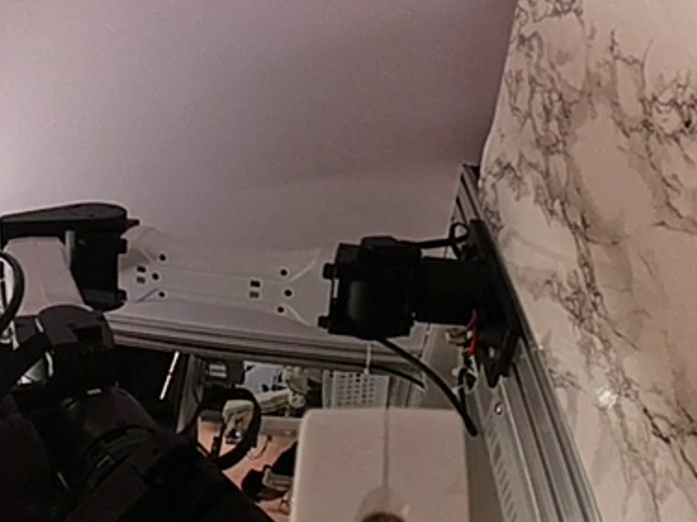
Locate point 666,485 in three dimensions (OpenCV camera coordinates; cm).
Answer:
(14.4, 10.3, 25.4)

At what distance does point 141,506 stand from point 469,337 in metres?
0.42

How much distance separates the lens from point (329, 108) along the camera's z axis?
71.5 cm

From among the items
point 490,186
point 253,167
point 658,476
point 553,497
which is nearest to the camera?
point 658,476

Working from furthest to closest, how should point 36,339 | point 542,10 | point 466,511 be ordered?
point 542,10
point 36,339
point 466,511

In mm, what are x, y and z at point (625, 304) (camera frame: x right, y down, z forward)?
(150, 24, 324)

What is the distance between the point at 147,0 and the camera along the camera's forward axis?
65.0 centimetres

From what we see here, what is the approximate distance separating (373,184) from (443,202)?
9.0cm

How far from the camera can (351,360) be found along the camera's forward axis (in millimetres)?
892

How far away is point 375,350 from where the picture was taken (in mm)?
884

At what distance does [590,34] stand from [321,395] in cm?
105.4

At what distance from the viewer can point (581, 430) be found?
1.175 ft

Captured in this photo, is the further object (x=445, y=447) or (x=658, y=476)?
(x=658, y=476)

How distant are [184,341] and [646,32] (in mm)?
726

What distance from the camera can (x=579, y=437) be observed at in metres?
0.36

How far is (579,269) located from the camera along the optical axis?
39.2 centimetres

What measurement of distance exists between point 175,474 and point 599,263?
269 mm

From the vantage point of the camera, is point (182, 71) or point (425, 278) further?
point (182, 71)

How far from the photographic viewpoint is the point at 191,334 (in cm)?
87.5

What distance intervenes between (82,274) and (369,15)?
39.9 centimetres

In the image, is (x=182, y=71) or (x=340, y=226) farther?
(x=340, y=226)

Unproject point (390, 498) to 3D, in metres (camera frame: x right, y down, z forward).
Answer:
(0.004, 0.026, 0.066)

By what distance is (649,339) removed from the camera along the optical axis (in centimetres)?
29.2
